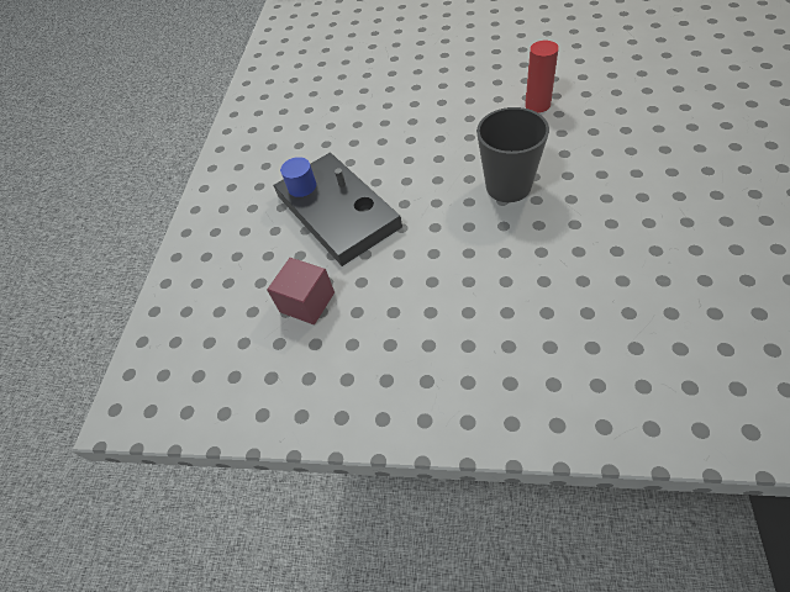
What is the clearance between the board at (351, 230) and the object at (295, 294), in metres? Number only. 0.03
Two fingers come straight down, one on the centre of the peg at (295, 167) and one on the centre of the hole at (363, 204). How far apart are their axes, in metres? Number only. 0.08
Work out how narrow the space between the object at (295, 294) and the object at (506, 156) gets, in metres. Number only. 0.19
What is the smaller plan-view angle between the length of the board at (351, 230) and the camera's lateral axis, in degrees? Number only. 53
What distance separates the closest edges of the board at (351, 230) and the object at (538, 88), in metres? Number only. 0.23
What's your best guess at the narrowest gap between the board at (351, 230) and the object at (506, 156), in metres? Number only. 0.10
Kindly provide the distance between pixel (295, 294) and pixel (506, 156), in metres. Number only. 0.24
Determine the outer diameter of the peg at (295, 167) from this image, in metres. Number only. 0.03
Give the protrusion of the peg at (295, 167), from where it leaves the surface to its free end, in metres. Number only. 0.03
